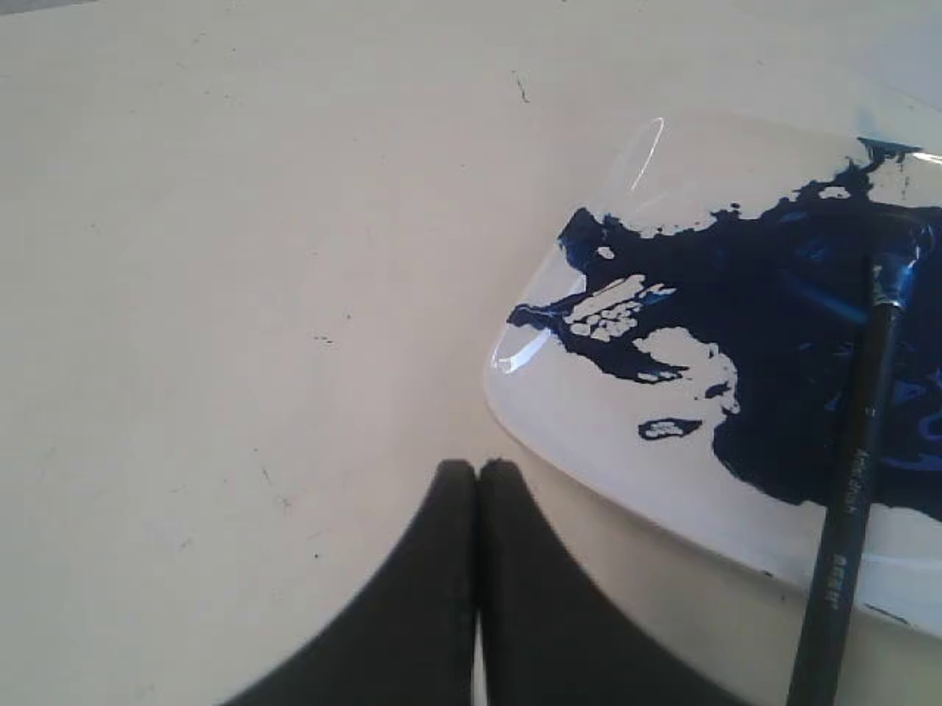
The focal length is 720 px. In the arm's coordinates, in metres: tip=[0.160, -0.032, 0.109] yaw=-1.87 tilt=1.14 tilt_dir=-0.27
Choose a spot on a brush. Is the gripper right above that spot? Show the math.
Brush: pixel (852, 515)
Where the gripper would land: below the picture
Error right in the picture ≈ 0.115 m
Error up in the picture ≈ 0.061 m
Picture right, in the arm's axes = (cos(yaw), sin(yaw)) = (cos(-1.87), sin(-1.87)) = (-0.295, -0.956)
Picture up, in the arm's axes = (-sin(yaw), cos(yaw)) = (0.956, -0.295)
Move = error right * picture right + error up * picture up = 0.115 * (-0.295, -0.956) + 0.061 * (0.956, -0.295) = (0.024, -0.128) m
Goal = tip + move = (0.160, -0.032) + (0.024, -0.128) = (0.184, -0.160) m
Length of the move = sqrt(0.024^2 + (-0.128)^2) = 0.130 m
Lined up (within 0.02 m)? 0.130 >= 0.02, so no
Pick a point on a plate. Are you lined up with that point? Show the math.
Plate: pixel (618, 443)
Where the gripper would land: below the picture
Error right in the picture ≈ 0.047 m
Error up in the picture ≈ 0.095 m
Picture right, in the arm's axes = (cos(yaw), sin(yaw)) = (cos(-1.87), sin(-1.87)) = (-0.295, -0.956)
Picture up, in the arm's axes = (-sin(yaw), cos(yaw)) = (0.956, -0.295)
Move = error right * picture right + error up * picture up = 0.047 * (-0.295, -0.956) + 0.095 * (0.956, -0.295) = (0.077, -0.073) m
Goal = tip + move = (0.160, -0.032) + (0.077, -0.073) = (0.237, -0.105) m
Length of the move = sqrt(0.077^2 + (-0.073)^2) = 0.106 m
Lined up (within 0.02 m)? 0.106 >= 0.02, so no
